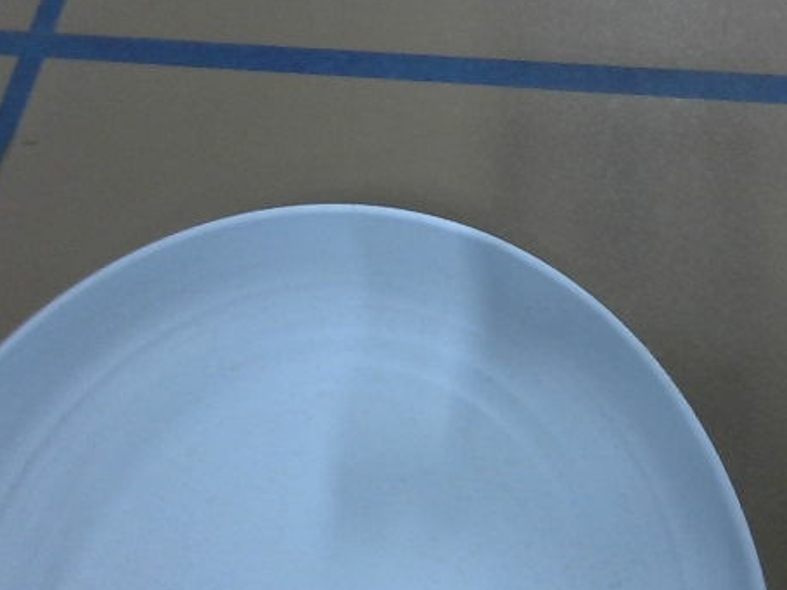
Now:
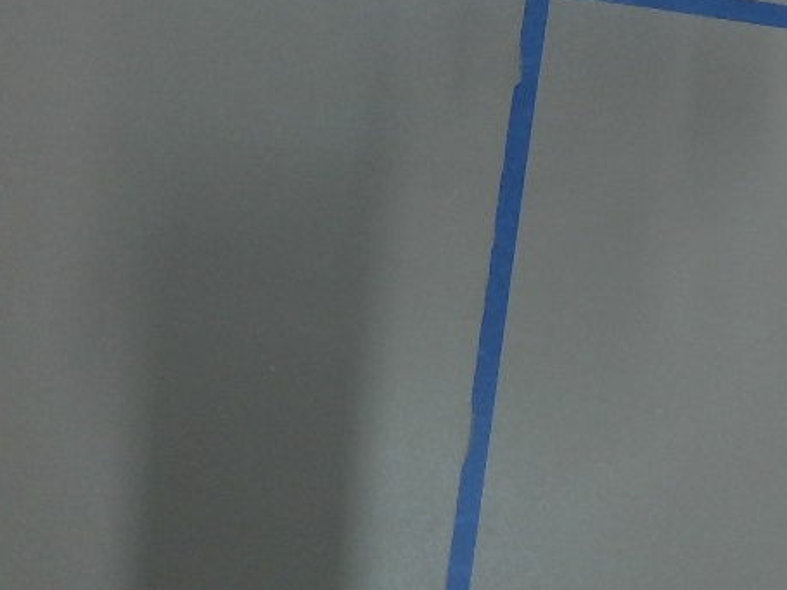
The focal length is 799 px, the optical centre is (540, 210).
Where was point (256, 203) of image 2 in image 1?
out of view
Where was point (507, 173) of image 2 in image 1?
out of view
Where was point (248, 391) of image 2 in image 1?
out of view
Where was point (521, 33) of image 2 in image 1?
out of view
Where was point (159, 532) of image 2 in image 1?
out of view
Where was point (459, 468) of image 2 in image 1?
out of view
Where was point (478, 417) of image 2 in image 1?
out of view
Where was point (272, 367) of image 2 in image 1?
out of view
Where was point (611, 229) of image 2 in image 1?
out of view
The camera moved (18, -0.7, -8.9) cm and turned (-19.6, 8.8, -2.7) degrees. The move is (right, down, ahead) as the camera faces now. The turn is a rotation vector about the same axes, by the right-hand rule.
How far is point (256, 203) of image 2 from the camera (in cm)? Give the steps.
In image 1: out of view, so can't triangulate
Depth ≈ 32.6 cm
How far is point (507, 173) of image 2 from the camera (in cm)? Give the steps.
In image 1: out of view, so can't triangulate
Depth ≈ 33.4 cm
